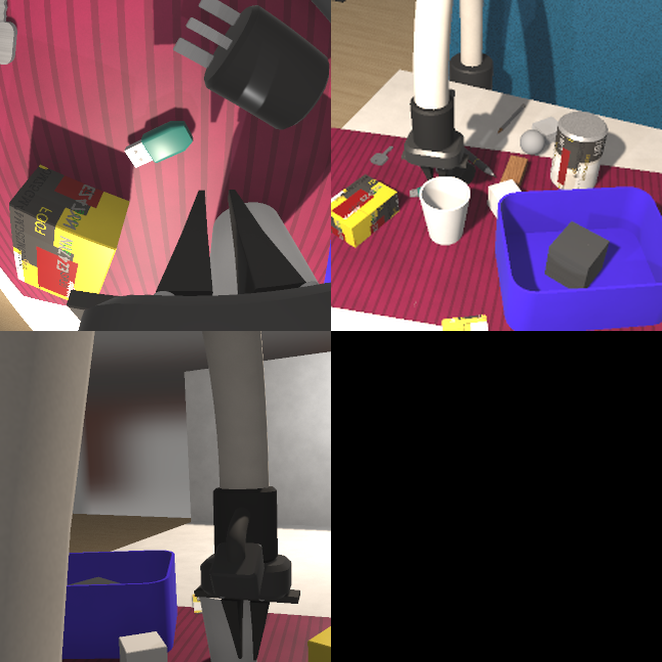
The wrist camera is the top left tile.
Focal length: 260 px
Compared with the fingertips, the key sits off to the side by 115 mm to the left.
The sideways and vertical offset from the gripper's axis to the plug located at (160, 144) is 27 mm to the left and 14 mm up.
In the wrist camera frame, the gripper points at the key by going up.
